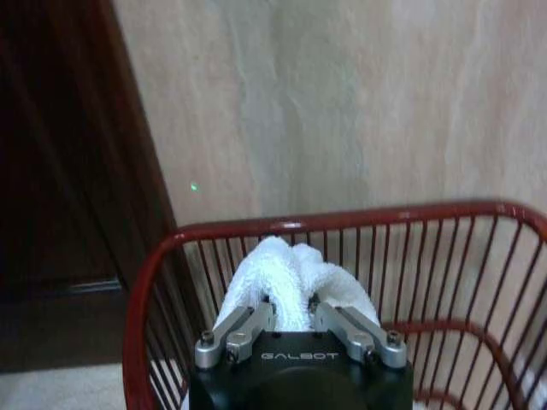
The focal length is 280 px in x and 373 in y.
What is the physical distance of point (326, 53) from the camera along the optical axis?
0.24 meters

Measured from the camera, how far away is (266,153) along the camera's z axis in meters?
0.28

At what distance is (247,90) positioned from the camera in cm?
26.0

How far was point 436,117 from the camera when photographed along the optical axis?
0.26 m

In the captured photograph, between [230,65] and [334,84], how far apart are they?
0.10 metres

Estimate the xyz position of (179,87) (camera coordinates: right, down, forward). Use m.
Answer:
(-0.092, -0.085, 0.261)

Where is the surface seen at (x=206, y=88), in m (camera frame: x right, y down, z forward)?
(-0.066, -0.084, 0.260)

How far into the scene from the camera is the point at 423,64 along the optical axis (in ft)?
0.79

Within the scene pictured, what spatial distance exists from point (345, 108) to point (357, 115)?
13 millimetres

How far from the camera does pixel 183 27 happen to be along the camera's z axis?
9.41 inches

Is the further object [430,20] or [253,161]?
[253,161]

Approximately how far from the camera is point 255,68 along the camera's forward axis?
0.25m

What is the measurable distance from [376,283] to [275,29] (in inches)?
9.74

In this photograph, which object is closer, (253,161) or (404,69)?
(404,69)

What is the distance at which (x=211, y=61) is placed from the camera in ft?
0.82

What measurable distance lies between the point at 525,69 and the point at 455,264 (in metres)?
0.16

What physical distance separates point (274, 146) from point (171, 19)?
0.404 ft

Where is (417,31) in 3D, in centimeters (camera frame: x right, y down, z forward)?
(11.8, -11.1, 23.2)

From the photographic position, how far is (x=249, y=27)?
0.24 metres
